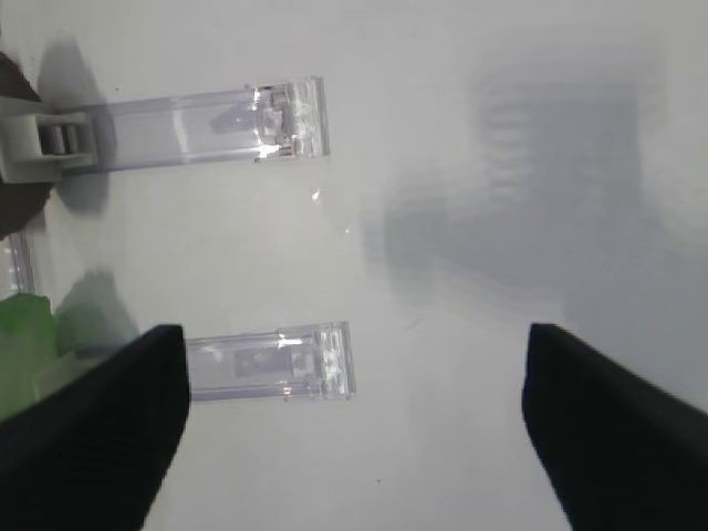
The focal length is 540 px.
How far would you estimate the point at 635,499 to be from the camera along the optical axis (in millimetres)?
79

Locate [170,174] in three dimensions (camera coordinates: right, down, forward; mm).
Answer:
(-96, -38, 279)

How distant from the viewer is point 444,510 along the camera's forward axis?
29.1 centimetres

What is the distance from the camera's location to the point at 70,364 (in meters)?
0.28

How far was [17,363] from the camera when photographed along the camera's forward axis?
241 millimetres

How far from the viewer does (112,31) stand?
0.889 ft

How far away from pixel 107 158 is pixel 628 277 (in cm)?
26.8

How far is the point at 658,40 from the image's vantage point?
0.819 feet

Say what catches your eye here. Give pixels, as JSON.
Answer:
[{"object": "clear racks", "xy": [210, 122]}]

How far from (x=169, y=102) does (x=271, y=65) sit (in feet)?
0.18

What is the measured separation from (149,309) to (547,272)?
0.21 m

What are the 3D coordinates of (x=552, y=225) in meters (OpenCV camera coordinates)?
(0.096, -0.011, 0.265)

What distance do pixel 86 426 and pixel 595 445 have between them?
0.265 ft

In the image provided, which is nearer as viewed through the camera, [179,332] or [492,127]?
[179,332]

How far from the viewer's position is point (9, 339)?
0.783ft

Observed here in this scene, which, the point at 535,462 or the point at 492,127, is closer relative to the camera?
the point at 492,127

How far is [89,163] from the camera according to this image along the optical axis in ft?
0.90
